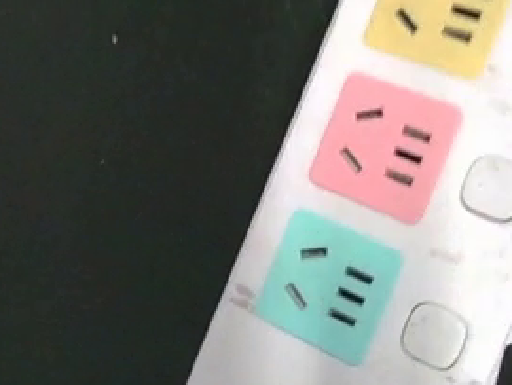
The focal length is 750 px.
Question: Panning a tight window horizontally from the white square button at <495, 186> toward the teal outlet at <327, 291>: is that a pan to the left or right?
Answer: left

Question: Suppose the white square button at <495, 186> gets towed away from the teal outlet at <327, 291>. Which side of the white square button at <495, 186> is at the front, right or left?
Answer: right

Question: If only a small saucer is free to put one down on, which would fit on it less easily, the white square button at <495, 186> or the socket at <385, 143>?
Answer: the socket

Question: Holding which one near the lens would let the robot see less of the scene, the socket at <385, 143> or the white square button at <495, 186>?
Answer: the socket

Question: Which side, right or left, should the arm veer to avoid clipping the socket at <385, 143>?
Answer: left

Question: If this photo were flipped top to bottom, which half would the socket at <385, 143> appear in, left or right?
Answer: right

